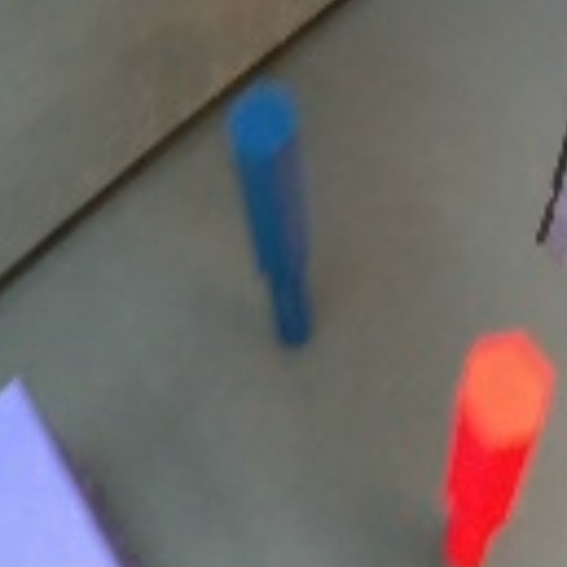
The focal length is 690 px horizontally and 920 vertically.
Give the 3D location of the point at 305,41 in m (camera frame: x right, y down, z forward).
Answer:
(0.012, -0.098, 0.366)

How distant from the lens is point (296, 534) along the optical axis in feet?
0.865

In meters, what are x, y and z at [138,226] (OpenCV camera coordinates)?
(-0.066, -0.021, 0.330)

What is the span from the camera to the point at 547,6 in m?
0.358

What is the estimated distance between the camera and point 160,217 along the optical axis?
1.083ft

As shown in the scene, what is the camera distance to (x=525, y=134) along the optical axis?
12.79 inches

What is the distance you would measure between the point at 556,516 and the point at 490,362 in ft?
0.351

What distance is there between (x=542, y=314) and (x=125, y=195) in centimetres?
19.7

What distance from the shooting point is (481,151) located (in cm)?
32.4

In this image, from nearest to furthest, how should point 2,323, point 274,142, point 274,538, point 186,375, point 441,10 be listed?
point 274,142 → point 274,538 → point 186,375 → point 2,323 → point 441,10

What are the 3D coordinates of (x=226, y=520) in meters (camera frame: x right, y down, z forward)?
(-0.020, 0.066, 0.269)

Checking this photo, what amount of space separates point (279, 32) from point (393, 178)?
3.43 inches

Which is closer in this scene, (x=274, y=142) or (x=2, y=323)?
(x=274, y=142)

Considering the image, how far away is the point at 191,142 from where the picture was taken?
347 mm

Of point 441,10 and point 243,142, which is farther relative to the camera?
point 441,10

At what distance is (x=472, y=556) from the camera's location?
0.233m

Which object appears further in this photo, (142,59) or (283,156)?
(142,59)

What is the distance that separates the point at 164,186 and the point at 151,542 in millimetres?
127

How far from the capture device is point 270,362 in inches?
11.53

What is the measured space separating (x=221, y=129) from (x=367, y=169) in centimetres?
7.5

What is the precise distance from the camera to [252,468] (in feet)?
0.905

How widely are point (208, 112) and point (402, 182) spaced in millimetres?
103

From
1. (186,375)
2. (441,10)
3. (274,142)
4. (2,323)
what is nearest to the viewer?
(274,142)
